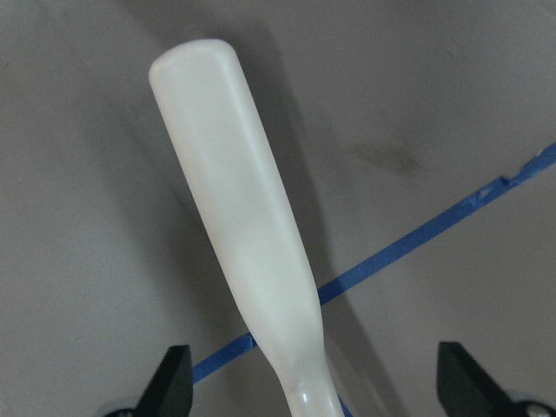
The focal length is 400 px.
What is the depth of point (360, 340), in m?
0.24
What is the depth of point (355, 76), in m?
0.21
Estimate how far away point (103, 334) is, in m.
0.24
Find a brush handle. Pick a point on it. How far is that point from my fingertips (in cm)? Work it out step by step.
Where the fingertips would meet: pixel (311, 354), depth ≈ 16.0 cm
Brush handle: pixel (243, 235), depth ≈ 17.3 cm
Forward = object depth - fingertip depth = 17.3 - 16.0 = 1.3 cm
Right of the fingertips ≈ -2.8 cm
Down from the fingertips ≈ -4.6 cm
Straight-line distance = √(forward² + right² + down²) = √(1.3² + (-2.8)² + (-4.6)²) = 5.5 cm
